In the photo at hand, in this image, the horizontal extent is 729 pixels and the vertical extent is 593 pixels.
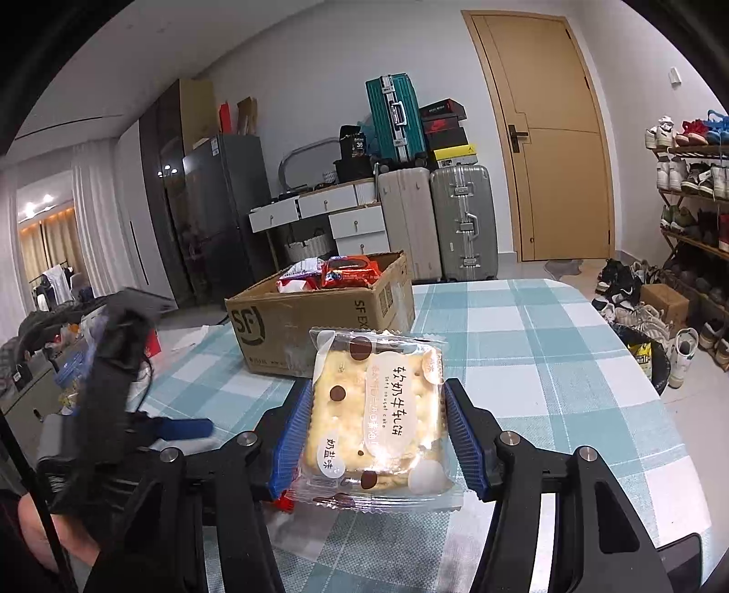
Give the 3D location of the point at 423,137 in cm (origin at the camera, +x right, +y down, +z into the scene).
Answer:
(31.1, -120.5, 160.1)

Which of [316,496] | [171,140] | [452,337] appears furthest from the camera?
[171,140]

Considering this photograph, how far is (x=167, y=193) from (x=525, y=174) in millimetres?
3538

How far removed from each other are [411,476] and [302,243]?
6.989 feet

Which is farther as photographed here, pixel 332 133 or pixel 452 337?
pixel 332 133

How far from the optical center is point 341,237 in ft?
6.44

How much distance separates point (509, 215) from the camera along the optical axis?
6.770 ft

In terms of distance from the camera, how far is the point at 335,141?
2.03m

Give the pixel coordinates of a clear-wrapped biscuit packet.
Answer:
(378, 411)

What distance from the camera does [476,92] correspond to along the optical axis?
165.0 cm

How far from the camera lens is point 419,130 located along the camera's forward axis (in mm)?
1567

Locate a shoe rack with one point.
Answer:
(693, 192)

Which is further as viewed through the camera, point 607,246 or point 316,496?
point 607,246

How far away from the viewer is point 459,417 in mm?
95

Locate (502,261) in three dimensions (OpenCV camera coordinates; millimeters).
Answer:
(1096, -474, 2237)

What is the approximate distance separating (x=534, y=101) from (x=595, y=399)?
103.47 inches

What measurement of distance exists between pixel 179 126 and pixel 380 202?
2.38 meters

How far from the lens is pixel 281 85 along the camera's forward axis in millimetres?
1890

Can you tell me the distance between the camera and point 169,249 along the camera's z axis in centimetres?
247.6
